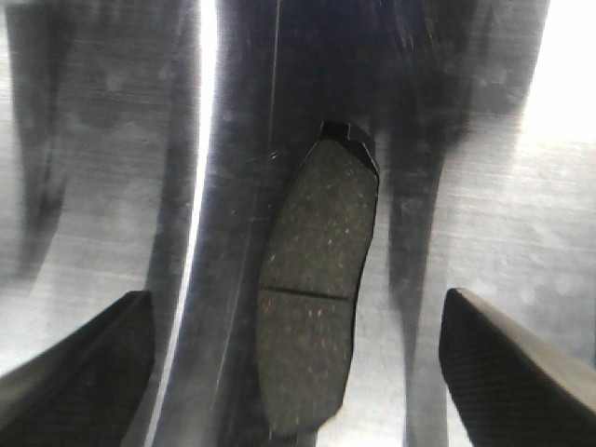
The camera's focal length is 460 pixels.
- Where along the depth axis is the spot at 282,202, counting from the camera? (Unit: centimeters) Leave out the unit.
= 16.9
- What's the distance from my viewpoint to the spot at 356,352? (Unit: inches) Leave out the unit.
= 6.8
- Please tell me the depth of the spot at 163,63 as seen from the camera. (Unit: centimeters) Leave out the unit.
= 17.7
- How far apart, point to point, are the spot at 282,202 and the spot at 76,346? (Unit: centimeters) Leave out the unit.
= 9.5
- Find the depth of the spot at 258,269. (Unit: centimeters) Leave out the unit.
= 17.6
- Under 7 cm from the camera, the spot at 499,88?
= No
